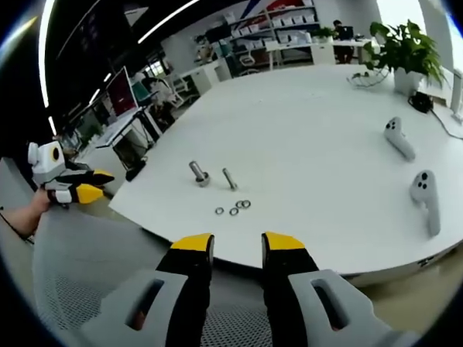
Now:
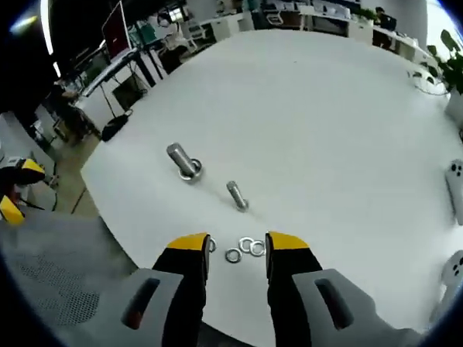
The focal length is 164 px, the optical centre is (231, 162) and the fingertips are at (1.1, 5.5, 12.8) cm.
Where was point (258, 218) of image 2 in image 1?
[243, 192]
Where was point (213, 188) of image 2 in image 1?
[216, 184]
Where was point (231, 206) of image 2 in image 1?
[227, 189]
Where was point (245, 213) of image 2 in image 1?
[236, 191]
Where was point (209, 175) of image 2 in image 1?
[214, 178]
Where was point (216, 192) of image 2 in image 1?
[217, 185]
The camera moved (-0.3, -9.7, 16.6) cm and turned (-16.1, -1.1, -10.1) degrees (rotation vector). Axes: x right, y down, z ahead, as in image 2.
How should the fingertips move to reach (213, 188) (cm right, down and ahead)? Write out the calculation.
Same point in image 1: (216, 184)
Lens distortion: small
Corrected for the turn = (216, 184) rotated by (16.1, 1.1, 10.1) degrees = (220, 135)
Shift in y = 135 − 188 = -53 px
Pixels from centre = 135 − 162 = -27 px
Depth = (focal length × move down − pixels from centre × move ahead) ÷ shift = (164 × (-9.7) − (-27) × 16.6) ÷ (-53) = (-1590.8 − (-448.2)) ÷ (-53) = -1142.6 ÷ (-53) = 21.6 cm
Right of the camera = (x − centre x) × depth ÷ focal length = (213 − 231) × 21.6 ÷ 164 = -2.4 cm
Down from the camera = (y − centre y) × depth ÷ focal length = (188 − 162) × 21.6 ÷ 164 = 3.4 cm
From the fingertips = (right, down, depth) − fingertips = (-2.4, 3.4, 21.6) − (1.1, 5.5, 12.8) = (-3.5, -2.1, 8.8) cm
Would closing now pinch that exact spot? no
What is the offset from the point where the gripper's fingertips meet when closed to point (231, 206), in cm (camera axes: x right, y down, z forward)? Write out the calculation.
Same point in image 1: (227, 189)
Lens distortion: small
Corrected for the turn = (227, 189) rotated by (16.1, 1.1, 10.1) degrees = (230, 142)
Shift in y = 142 − 206 = -64 px
Pixels from centre = 142 − 162 = -20 px
Depth = (focal length × move down − pixels from centre × move ahead) ÷ shift = (164 × (-9.7) − (-20) × 16.6) ÷ (-64) = (-1590.8 − (-332)) ÷ (-64) = -1258.8 ÷ (-64) = 19.7 cm
Right of the camera ≈ 0.1 cm
Down from the camera ≈ 5.5 cm
From the fingertips = (right, down, depth) − fingertips = (0.1, 5.5, 19.7) − (1.1, 5.5, 12.8) = (-1.0, 0.0, 6.9) cm
Would closing now pinch that exact spot? no
